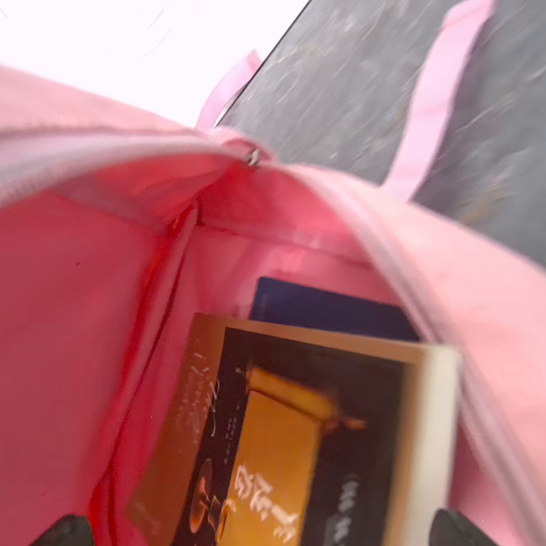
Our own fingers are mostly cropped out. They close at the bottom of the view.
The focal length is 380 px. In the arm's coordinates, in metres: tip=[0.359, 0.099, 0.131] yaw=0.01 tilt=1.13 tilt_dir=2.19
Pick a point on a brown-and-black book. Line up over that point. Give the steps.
Brown-and-black book: at (292, 492)
Spot straight below the gripper: (361, 517)
Offset right in the picture ≈ -0.030 m
Offset up in the picture ≈ 0.006 m
Picture right, in the arm's axes = (cos(yaw), sin(yaw)) = (cos(0.01), sin(0.01)) = (1.000, 0.010)
Picture up, in the arm's axes = (-sin(yaw), cos(yaw)) = (-0.010, 1.000)
Move = offset right × picture right + offset up × picture up = -0.030 × (1.000, 0.010) + 0.006 × (-0.010, 1.000) = (-0.030, 0.006) m
Target = tip + move = (0.359, 0.099) + (-0.030, 0.006) = (0.329, 0.105) m
Length of the move = √((-0.030)² + 0.006²) = 0.031 m
Lined up already (within 0.02 m)? 0.031 ≥ 0.02, so no
